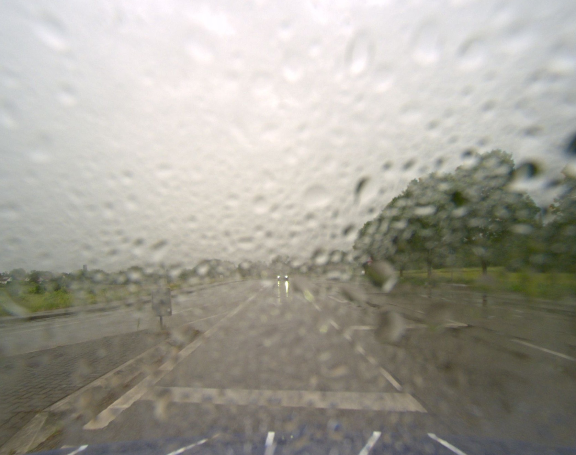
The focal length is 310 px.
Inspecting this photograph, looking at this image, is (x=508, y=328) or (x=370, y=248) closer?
(x=508, y=328)

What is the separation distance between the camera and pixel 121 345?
21.1ft

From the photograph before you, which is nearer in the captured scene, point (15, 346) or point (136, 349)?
point (136, 349)

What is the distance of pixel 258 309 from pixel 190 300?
821 centimetres

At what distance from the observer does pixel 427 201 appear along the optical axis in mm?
35334

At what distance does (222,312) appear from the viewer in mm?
12953

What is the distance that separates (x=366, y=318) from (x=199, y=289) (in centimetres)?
2385

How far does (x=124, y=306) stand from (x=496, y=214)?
26874 millimetres

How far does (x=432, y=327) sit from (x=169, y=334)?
7.04m

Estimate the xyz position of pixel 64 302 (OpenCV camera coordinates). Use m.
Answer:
(-13.46, 4.47, 17.59)

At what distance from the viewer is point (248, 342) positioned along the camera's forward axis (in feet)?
23.6

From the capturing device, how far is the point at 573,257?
53719 mm

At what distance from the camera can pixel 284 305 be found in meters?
14.3

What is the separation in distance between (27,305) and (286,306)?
46.7 ft

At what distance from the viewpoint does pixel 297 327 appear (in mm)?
8765

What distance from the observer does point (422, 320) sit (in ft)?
30.8

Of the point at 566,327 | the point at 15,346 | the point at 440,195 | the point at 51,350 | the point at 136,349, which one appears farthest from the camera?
the point at 440,195

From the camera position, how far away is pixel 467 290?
2183cm

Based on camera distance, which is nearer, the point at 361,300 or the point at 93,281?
the point at 361,300

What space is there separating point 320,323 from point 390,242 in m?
36.3

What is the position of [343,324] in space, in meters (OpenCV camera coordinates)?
(1.64, 2.92, 9.13)

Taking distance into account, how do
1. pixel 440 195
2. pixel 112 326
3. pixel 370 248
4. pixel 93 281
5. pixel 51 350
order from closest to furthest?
pixel 51 350 → pixel 112 326 → pixel 440 195 → pixel 370 248 → pixel 93 281

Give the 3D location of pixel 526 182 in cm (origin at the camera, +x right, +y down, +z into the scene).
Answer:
(1792, -312, 2546)
